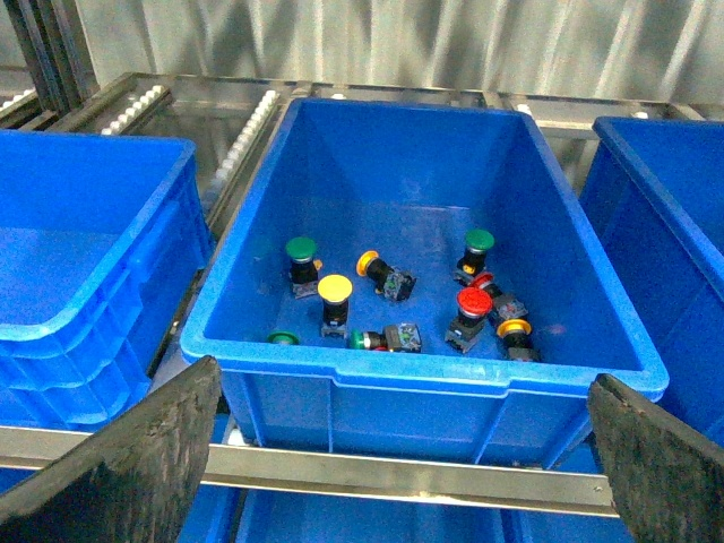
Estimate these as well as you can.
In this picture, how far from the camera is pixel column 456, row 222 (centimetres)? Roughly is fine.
75
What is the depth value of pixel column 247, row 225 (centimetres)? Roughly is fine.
44
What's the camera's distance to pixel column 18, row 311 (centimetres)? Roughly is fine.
56
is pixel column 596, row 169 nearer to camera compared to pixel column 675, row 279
no
